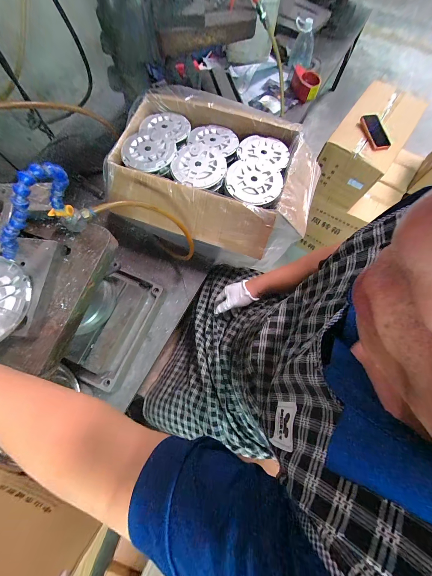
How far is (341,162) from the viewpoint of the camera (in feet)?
2.96

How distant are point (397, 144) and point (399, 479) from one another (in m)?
1.15

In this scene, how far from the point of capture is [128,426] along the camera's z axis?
0.889ft

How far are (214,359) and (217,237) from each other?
11.96 inches

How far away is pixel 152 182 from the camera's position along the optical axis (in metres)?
0.55

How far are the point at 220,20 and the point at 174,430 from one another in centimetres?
102.2

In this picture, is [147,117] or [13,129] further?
[13,129]

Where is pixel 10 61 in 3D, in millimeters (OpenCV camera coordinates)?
(-704, -778, 782)

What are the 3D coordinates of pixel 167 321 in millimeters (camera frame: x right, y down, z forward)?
(-141, 96, 662)

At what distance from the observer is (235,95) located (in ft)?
2.94

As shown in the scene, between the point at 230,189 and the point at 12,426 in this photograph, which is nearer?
the point at 12,426

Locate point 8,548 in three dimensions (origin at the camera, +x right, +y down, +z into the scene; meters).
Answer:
(-0.360, 0.452, 0.395)

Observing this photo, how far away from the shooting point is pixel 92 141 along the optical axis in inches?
32.26

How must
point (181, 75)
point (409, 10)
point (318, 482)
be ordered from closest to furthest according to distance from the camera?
point (318, 482), point (181, 75), point (409, 10)

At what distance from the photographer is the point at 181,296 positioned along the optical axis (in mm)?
687

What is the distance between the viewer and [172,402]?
60.3 cm

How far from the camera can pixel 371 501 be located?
0.14 m

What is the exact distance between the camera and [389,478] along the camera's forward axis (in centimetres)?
14.0

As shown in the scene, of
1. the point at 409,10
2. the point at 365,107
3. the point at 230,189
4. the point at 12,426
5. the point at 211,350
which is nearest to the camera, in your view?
the point at 12,426

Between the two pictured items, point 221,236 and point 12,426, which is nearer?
point 12,426

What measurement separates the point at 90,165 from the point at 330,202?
1.00m

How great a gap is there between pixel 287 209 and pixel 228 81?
67.6 centimetres

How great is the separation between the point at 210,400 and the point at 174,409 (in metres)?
0.13
